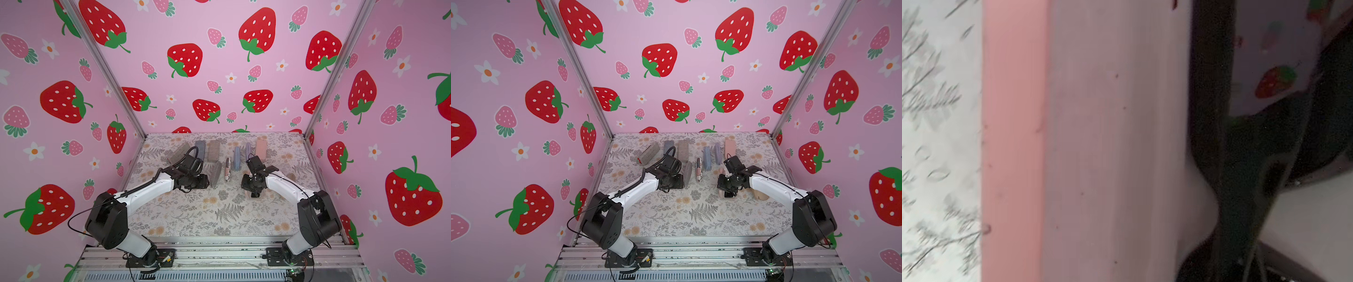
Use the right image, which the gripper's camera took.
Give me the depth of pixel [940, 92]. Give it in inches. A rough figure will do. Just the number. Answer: 6
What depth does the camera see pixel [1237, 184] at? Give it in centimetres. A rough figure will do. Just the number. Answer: 13
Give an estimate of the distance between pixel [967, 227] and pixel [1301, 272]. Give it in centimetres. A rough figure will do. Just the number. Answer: 12
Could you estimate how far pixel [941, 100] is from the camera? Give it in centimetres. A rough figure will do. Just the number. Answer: 15
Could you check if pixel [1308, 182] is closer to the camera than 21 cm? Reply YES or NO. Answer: YES.
